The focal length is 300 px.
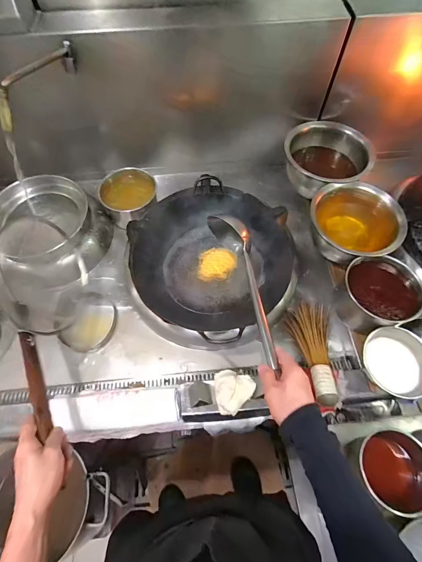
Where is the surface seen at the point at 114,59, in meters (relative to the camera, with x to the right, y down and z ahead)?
(-0.322, -0.738, 0.990)

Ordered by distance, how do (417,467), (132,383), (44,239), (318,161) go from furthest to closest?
(318,161) → (44,239) → (132,383) → (417,467)

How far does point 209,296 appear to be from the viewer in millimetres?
855

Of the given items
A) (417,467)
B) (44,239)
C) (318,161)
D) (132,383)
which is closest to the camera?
(417,467)

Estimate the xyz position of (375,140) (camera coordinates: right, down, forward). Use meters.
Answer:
(0.621, -0.531, 1.126)

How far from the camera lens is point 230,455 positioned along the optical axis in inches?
54.99

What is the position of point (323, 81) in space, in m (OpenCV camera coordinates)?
(0.431, -0.771, 1.147)

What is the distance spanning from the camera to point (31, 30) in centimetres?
77.9

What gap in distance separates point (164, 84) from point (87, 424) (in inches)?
45.21

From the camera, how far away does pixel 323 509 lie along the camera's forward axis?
0.413 meters

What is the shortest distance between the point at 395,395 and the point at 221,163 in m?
1.083

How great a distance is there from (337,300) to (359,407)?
363mm

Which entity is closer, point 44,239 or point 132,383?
point 132,383

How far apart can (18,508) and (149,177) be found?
3.037 ft

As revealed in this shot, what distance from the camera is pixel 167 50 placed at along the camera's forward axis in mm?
1018

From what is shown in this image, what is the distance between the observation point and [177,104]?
1.170 meters

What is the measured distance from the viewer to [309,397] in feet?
1.509

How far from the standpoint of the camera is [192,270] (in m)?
0.887

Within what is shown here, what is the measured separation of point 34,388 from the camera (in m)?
0.586

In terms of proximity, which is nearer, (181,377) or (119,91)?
(181,377)

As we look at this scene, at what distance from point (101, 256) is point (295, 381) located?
2.584 feet

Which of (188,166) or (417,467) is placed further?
(188,166)

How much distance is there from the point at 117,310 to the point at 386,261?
78.4cm
